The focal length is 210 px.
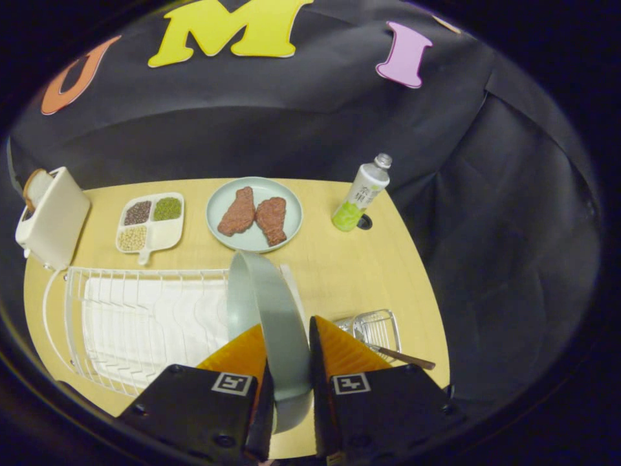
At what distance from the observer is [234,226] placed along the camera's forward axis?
0.40 m

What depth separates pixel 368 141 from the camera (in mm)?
587

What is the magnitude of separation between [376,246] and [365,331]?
0.23 metres

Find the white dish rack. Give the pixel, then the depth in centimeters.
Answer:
(134, 324), 22.6 centimeters

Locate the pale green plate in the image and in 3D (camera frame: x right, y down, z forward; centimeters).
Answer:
[271, 311], at (-2.1, 4.9, 10.4)

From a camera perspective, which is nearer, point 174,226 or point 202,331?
point 202,331

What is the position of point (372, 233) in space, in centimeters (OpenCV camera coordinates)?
(15.6, 0.0, 50.6)

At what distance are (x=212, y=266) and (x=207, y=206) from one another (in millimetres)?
154

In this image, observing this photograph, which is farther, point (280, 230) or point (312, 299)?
point (280, 230)

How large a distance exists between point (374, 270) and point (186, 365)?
42.3cm

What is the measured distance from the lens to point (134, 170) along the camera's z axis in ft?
1.40

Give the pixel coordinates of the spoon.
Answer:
[403, 357]

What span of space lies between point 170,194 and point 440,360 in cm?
80.4

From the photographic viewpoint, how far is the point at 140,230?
34.6 centimetres

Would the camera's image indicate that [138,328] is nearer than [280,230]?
Yes

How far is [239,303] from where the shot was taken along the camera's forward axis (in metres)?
0.22

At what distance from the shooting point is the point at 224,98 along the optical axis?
0.36m

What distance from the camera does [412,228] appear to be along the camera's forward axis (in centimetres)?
97.1

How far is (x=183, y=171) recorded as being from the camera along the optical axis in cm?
51.0

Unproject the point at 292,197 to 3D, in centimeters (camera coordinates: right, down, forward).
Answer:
(-4.1, -9.6, 47.8)

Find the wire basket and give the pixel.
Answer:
(378, 327)
